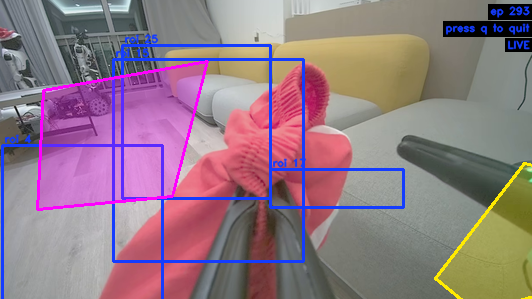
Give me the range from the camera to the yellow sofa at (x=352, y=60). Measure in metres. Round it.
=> 1.3 m.
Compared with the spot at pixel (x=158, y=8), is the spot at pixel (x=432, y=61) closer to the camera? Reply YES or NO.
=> YES.
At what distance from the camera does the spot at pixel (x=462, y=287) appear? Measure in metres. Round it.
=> 0.3 m.
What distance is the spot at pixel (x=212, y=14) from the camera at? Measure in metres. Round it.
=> 3.4 m.
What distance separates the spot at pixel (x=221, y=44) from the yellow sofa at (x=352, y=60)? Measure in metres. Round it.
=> 2.7 m.
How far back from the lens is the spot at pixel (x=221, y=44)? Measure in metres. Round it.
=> 3.4 m.
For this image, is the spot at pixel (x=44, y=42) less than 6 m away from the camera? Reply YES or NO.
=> YES.
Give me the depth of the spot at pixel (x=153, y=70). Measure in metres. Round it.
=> 3.5 m.
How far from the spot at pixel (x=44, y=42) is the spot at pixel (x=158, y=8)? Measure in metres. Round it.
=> 1.5 m.
